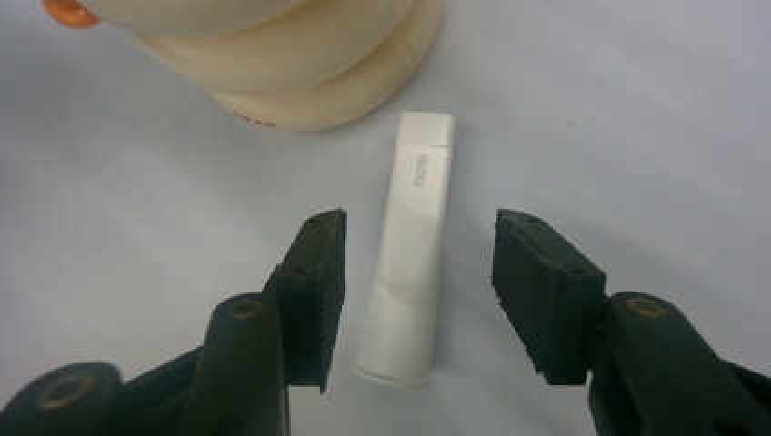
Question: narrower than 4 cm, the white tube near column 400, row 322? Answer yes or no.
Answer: yes

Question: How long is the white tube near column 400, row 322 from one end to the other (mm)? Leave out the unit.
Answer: 86

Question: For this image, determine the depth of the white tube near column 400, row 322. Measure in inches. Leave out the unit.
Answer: 4.8

